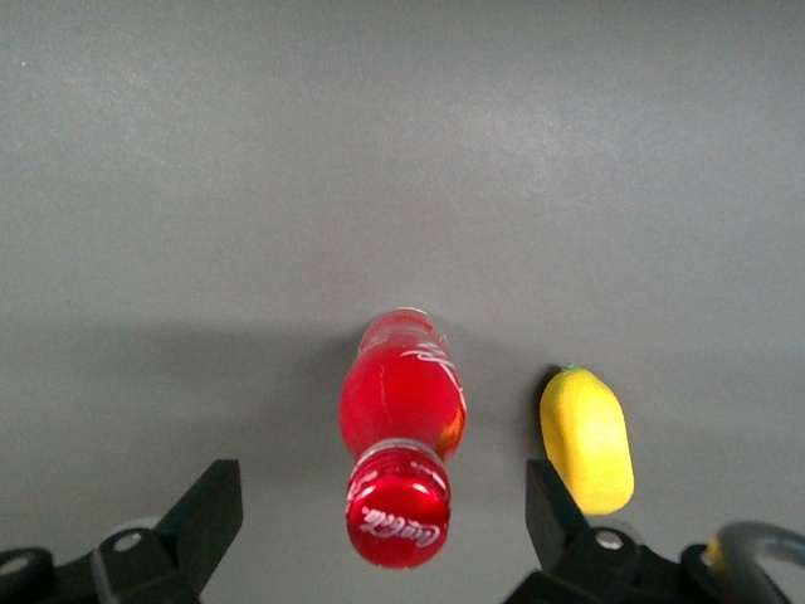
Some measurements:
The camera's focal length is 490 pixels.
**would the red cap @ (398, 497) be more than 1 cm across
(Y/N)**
Y.

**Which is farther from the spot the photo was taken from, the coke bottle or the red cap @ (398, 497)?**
The coke bottle.

